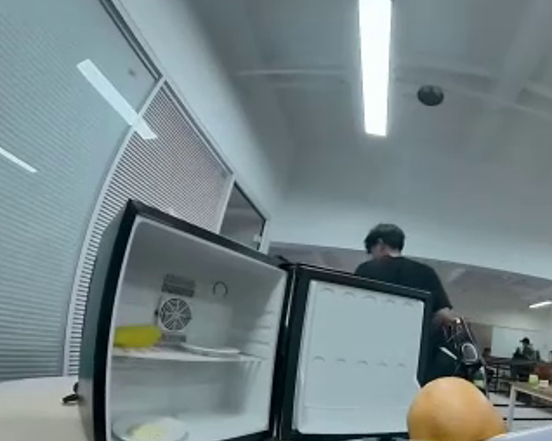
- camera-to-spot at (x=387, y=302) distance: 0.6 m.
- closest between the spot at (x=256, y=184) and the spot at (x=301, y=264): The spot at (x=301, y=264).
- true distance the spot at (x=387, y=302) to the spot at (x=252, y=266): 0.4 m.
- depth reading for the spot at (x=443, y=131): 2.7 m.
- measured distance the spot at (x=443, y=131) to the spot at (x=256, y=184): 2.2 m.
